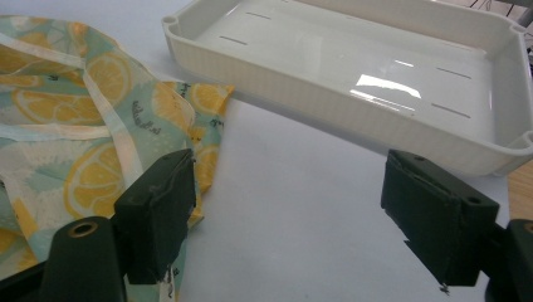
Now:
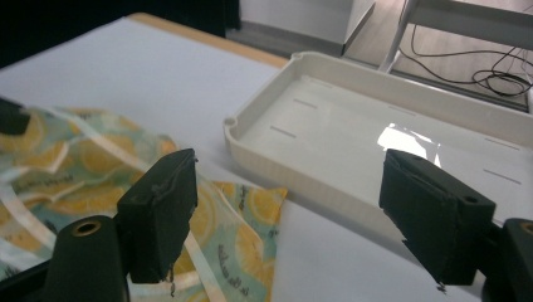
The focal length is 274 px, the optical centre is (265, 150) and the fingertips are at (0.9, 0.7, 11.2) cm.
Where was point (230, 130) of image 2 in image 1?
[170, 28]
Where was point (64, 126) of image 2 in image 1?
out of view
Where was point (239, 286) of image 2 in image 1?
[150, 127]
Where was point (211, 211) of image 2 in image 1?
[126, 74]
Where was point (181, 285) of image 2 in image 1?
[85, 135]
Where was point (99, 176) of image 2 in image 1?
[9, 72]
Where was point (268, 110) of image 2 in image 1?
[217, 21]
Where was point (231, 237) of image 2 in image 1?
[148, 92]
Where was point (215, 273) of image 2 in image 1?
[126, 124]
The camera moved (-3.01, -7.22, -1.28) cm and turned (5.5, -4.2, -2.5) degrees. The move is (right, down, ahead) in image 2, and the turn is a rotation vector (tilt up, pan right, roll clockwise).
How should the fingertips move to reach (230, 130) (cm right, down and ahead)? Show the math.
In image 1: (170, 28)
Lens distortion: small
Without the rotation = (170, 28) rotated by (-5.5, 4.2, 2.5) degrees = (200, 57)
Disparity in y = 57 − 130 = -73 px
Pixels from centre = 57 − 150 = -93 px
Depth = (focal length × move down − pixels from centre × move ahead) ÷ disparity = (274 × (-7.22) − (-93) × (-1.28)) ÷ (-73) = (-1978.28 − 119.04) ÷ (-73) = -2097.32 ÷ (-73) = 28.7 cm
Right of the camera = (x − centre x) × depth ÷ focal length = (230 − 265) × 28.7 ÷ 274 = -3.7 cm
Down from the camera = (y − centre y) × depth ÷ focal length = (130 − 150) × 28.7 ÷ 274 = -2.1 cm
Offset = (right, down, depth) − fingertips = (-3.7, -2.1, 28.7) − (0.9, 0.7, 11.2) = (-4.6, -2.8, 17.5) cm
Between the fingers? no
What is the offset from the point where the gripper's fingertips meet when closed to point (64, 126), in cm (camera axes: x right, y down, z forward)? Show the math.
In image 1: out of view, so can't triangulate
Depth ≈ 22.4 cm
Right of the camera ≈ -16.6 cm
Down from the camera ≈ -2.0 cm
Offset = (right, down, depth) − fingertips = (-16.6, -2.0, 22.4) − (0.9, 0.7, 11.2) = (-17.5, -2.7, 11.2) cm
Between the fingers? no
